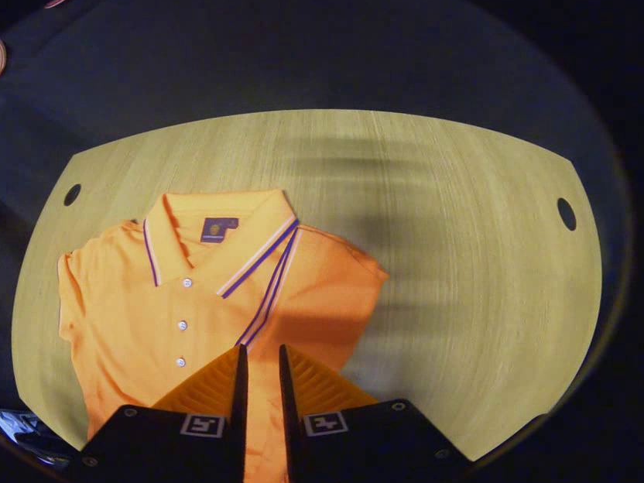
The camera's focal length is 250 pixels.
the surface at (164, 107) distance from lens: 26.0 centimetres
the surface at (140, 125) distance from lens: 29.0 centimetres
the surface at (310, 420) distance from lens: 6.4 centimetres
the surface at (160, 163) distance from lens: 27.6 centimetres
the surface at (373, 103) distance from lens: 27.8 centimetres
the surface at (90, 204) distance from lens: 25.7 centimetres
